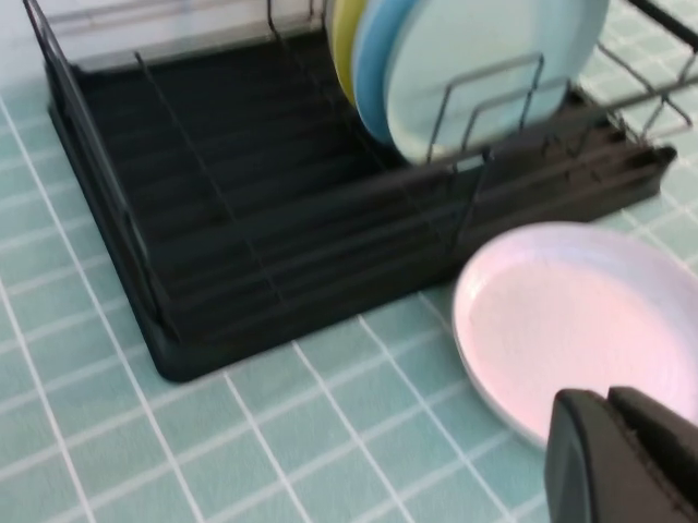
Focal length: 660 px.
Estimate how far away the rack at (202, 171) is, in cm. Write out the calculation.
True size ≈ 44.6 cm
Opposite edges: (83, 190), (658, 190)
Size in the image = 658 - 83 = 575 px
Distance from the camera = focal length · true size / size in the image = 660 · 44.6 / 575 = 51.2 cm
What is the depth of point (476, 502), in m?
0.372
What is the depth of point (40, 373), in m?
0.394
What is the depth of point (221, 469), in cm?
36.9
